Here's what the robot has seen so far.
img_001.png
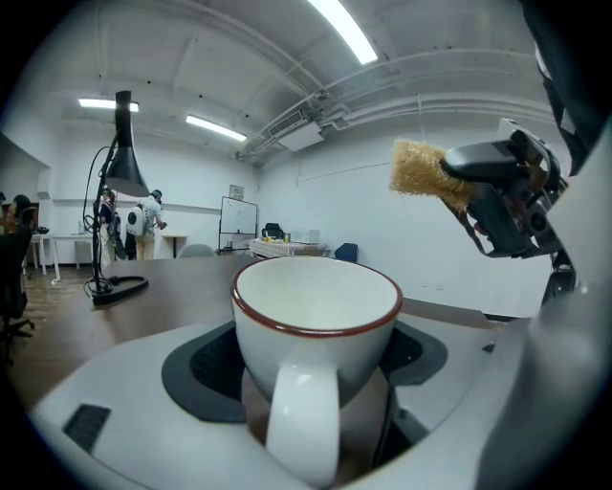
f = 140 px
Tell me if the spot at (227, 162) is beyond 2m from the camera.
yes
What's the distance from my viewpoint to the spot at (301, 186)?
about 3.11m
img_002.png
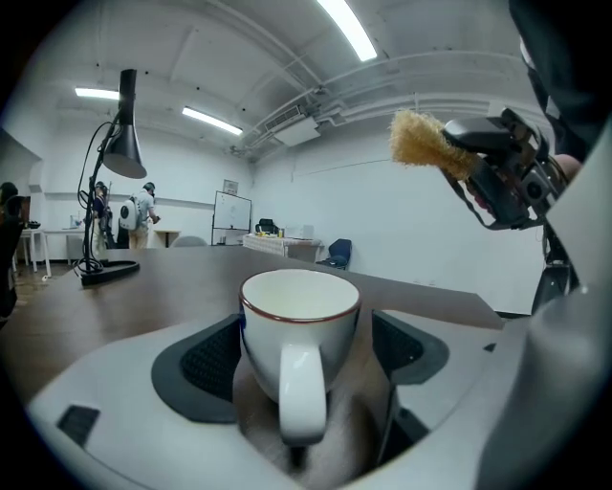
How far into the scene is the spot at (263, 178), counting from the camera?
about 3.81m
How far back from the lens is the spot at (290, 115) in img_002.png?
about 2.04m
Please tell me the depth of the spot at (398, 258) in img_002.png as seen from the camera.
about 1.92m
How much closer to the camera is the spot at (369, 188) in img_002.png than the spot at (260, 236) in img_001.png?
1.98m
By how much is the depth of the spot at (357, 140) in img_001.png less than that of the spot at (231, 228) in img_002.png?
1.21m
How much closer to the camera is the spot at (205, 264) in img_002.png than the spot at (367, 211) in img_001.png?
1.78m
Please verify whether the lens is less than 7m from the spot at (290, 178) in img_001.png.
yes
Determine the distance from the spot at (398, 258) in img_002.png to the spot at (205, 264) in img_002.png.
about 2.25m
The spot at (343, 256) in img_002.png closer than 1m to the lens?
no
